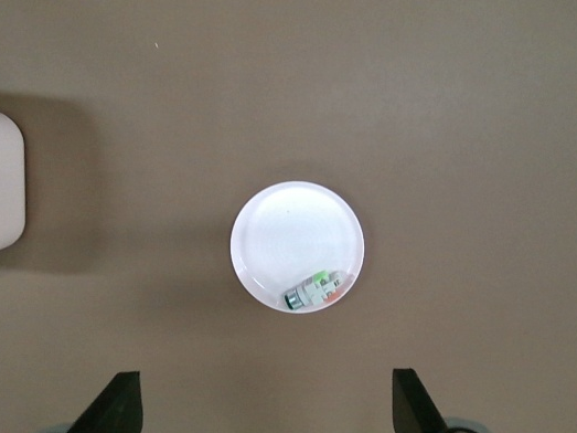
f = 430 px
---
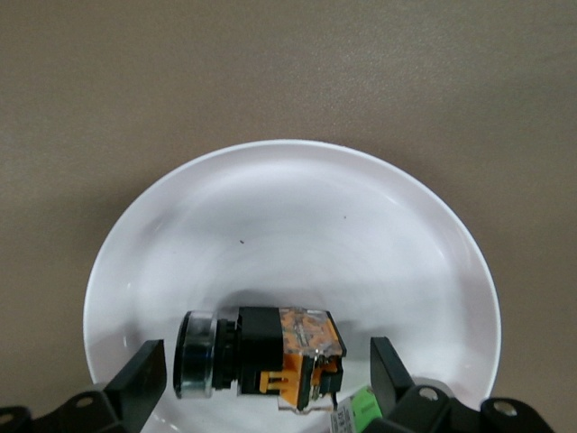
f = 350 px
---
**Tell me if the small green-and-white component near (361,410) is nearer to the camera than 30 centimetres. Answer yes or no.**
yes

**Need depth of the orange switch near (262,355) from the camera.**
14 centimetres

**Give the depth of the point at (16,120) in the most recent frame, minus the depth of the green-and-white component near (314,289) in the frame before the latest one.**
-42 centimetres

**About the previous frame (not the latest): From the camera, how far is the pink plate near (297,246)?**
60 centimetres

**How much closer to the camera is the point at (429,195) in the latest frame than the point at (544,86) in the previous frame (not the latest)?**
41 centimetres

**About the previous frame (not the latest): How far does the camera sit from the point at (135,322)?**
64 centimetres

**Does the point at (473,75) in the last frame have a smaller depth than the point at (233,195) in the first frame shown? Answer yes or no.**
yes

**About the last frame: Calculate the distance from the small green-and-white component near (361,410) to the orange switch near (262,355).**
7 centimetres

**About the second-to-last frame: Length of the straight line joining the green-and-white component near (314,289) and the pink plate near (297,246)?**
7 centimetres

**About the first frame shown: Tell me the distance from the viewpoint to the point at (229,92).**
58 centimetres

